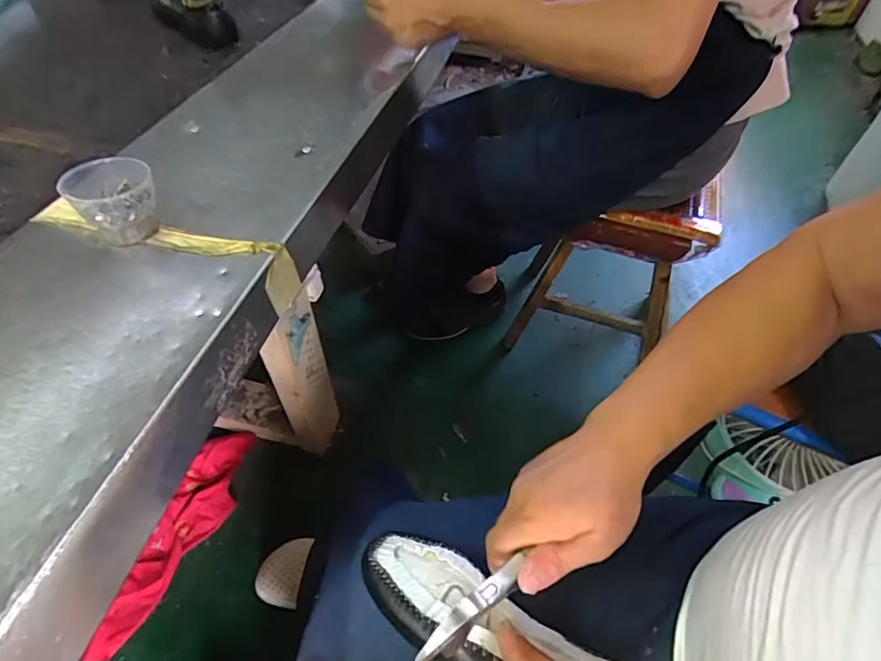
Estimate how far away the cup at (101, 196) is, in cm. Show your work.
Edge pixels: (55, 189), (154, 189)
True size ≈ 8.2 cm
Size in the image = 154 − 55 = 99 px
Focal length ≈ 490 px
Depth = focal length × true size / size in the image = 490 × 8.2 / 99 = 40.6 cm
